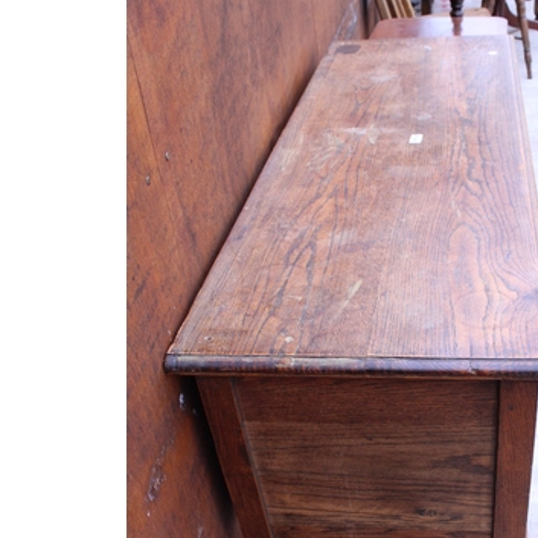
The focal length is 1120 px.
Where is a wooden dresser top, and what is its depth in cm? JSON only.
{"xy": [389, 229], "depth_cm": 197.6}
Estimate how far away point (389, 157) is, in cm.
219.7
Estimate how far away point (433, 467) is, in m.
1.856
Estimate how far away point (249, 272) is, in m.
1.897
